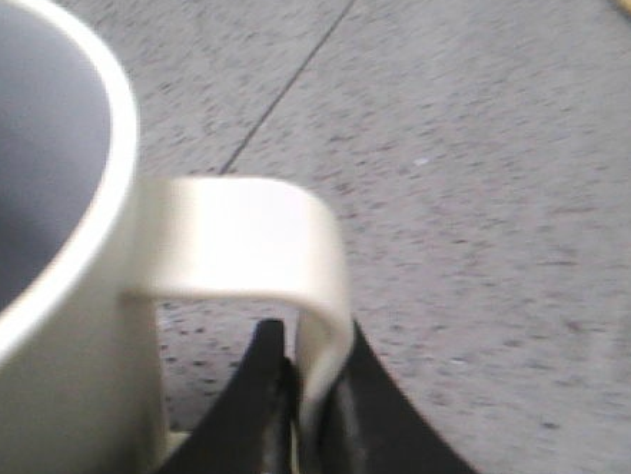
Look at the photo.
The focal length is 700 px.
[INFO] the point at column 329, row 126 distance to camera: 26.6cm
[INFO] the point at column 40, row 458 to the point at column 484, row 279 straight line: 16.1cm
[INFO] the point at column 252, row 215 camera depth: 8.8cm
[INFO] nearer the camera, the point at column 69, row 284 or the point at column 172, row 345: the point at column 69, row 284
[INFO] closer: the point at column 484, row 279 or the point at column 40, row 458: the point at column 40, row 458
